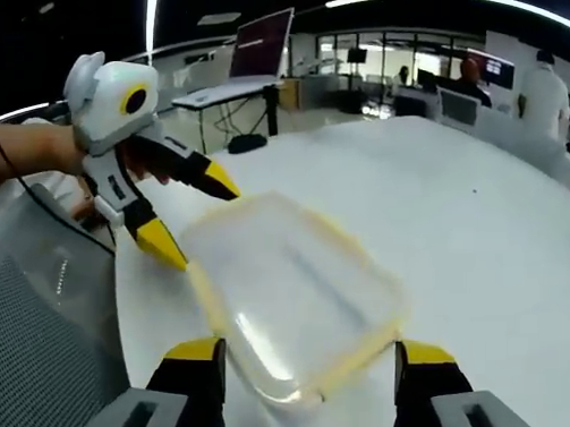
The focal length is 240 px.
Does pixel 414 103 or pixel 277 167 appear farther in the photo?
pixel 414 103

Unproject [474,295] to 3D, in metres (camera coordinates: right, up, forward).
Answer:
(0.200, -0.082, 0.185)

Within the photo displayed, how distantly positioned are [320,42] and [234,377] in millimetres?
6560

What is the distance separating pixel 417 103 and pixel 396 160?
4.47m

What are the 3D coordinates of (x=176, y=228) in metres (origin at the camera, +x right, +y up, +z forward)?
(-0.159, -0.018, 0.325)

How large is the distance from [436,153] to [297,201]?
438mm

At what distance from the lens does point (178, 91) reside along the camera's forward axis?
16.112 ft

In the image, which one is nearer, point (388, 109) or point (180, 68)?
point (388, 109)

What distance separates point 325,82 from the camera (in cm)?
471.9

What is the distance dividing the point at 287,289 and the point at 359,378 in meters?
0.10

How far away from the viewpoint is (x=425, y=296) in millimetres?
197

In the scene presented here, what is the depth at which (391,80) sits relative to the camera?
4.45 metres

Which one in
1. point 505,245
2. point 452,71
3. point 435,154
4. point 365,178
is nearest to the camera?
point 505,245

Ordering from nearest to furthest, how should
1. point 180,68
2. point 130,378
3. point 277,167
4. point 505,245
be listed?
1. point 130,378
2. point 505,245
3. point 277,167
4. point 180,68

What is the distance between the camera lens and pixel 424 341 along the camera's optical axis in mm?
158

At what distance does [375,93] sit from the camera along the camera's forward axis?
4621 mm

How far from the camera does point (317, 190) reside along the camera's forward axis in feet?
1.23

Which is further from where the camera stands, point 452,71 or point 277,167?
point 452,71

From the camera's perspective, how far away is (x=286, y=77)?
16.338 ft

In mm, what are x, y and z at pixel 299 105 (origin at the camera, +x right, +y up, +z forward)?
(275, 2322, 4790)

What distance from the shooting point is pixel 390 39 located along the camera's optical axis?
417.2 cm

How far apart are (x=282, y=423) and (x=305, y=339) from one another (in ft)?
0.24

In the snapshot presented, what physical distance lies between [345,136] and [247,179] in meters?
0.34
